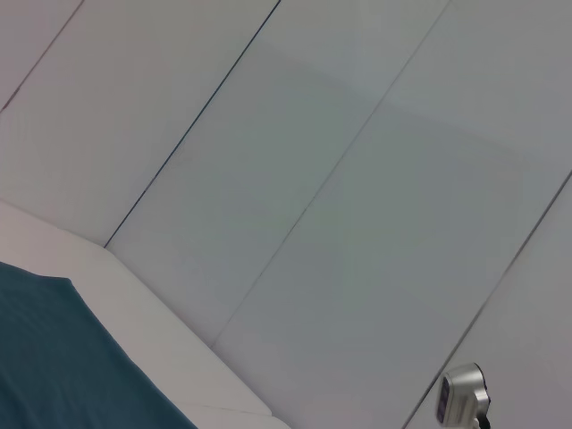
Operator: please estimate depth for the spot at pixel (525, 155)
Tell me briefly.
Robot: 960 millimetres.
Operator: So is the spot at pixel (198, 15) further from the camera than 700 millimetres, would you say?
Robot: Yep
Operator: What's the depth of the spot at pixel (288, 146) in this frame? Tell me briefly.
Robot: It's 1176 millimetres away.
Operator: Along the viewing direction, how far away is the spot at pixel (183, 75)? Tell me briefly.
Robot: About 1214 millimetres from the camera.
